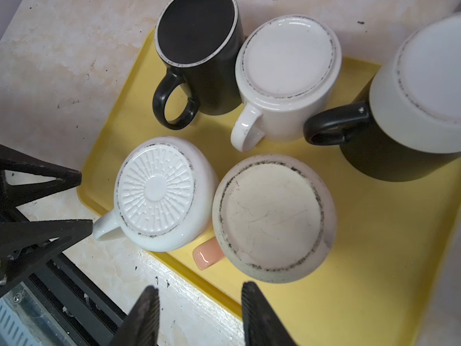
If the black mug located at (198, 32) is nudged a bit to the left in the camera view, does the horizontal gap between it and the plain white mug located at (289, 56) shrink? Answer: no
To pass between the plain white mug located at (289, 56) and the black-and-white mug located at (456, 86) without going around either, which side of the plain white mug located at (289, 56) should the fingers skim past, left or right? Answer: right
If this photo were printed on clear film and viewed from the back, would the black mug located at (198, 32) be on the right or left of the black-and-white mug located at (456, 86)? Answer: right
